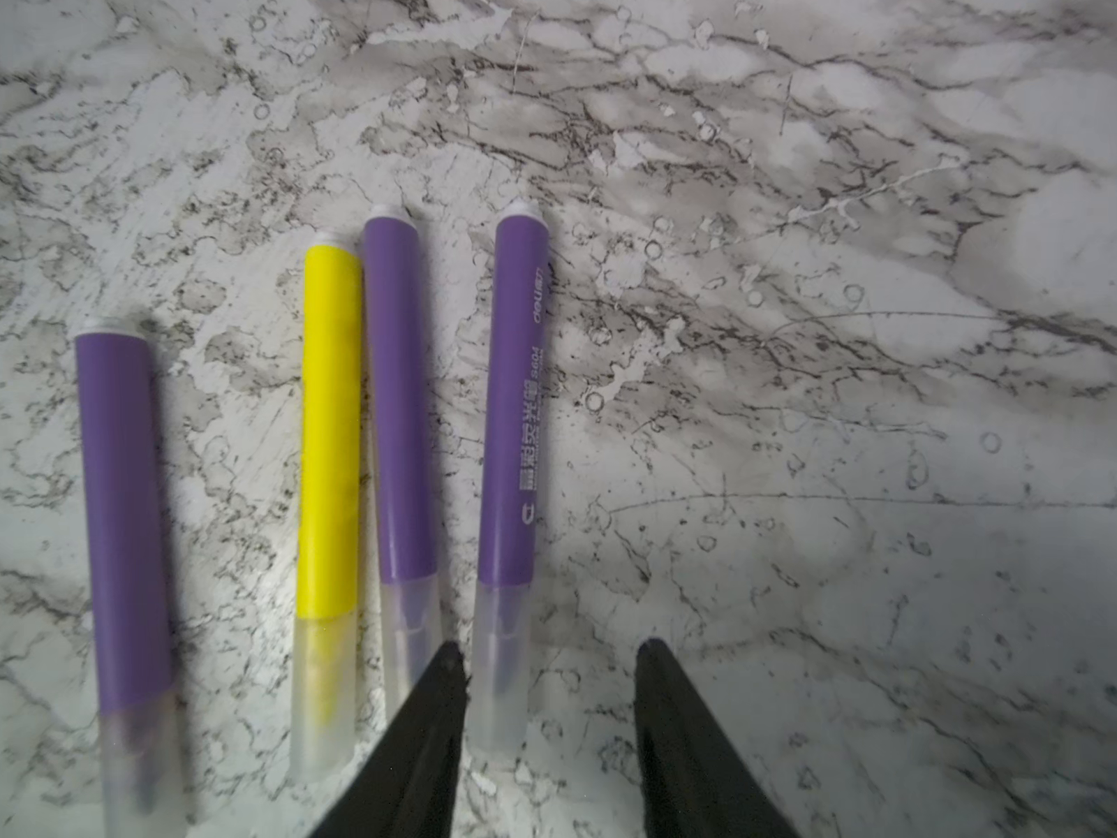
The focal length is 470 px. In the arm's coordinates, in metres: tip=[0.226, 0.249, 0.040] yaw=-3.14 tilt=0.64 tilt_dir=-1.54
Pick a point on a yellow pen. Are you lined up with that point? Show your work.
Yellow pen: pixel (331, 350)
Where the gripper would land if lowered straight down: (560, 627)
Error right in the picture ≈ -0.063 m
Error up in the picture ≈ 0.070 m
Picture right, in the arm's axes = (cos(yaw), sin(yaw)) = (cos(-3.14), sin(-3.14)) = (-1.000, -0.002)
Picture up, in the arm's axes = (-sin(yaw), cos(yaw)) = (0.002, -1.000)
Move = error right × picture right + error up × picture up = -0.063 × (-1.000, -0.002) + 0.070 × (0.002, -1.000) = (0.063, -0.070) m
Goal = tip + move = (0.226, 0.249) + (0.063, -0.070) = (0.289, 0.179) m
Distance to move = √(0.063² + (-0.070)²) = 0.094 m
Lined up (within 0.02 m)? 0.094 ≥ 0.02, so no
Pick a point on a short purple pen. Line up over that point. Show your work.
Short purple pen: pixel (136, 696)
Where the gripper would land if lowered straight down: (560, 627)
Error right in the picture ≈ -0.108 m
Error up in the picture ≈ -0.015 m
Picture right, in the arm's axes = (cos(yaw), sin(yaw)) = (cos(-3.14), sin(-3.14)) = (-1.000, -0.002)
Picture up, in the arm's axes = (-sin(yaw), cos(yaw)) = (0.002, -1.000)
Move = error right × picture right + error up × picture up = -0.108 × (-1.000, -0.002) + (-0.015) × (0.002, -1.000) = (0.108, 0.015) m
Goal = tip + move = (0.226, 0.249) + (0.108, 0.015) = (0.334, 0.264) m
Distance to move = √(0.108² + 0.015²) = 0.109 m
Lined up before the move (within 0.02 m)? 0.109 ≥ 0.02, so no
